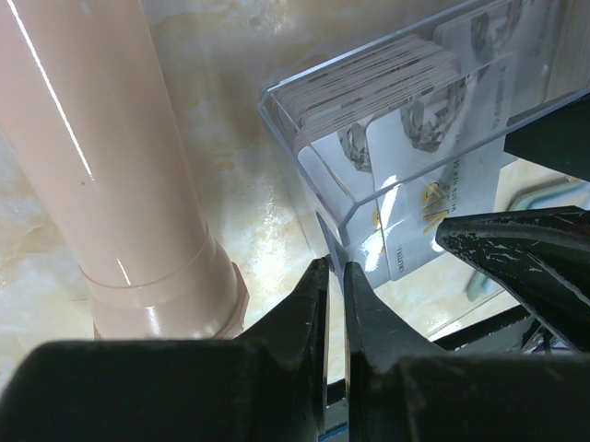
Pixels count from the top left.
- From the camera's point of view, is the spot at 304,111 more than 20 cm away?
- Nope.
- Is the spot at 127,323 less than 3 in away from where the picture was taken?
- Nope.
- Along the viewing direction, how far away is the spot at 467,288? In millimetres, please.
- I'd estimate 299 mm.
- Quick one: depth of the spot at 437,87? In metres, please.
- It's roughly 0.110 m from the lens.
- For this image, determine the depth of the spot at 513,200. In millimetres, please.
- Estimated at 240 mm.
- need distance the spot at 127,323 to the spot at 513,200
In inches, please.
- The distance is about 8.9 in.
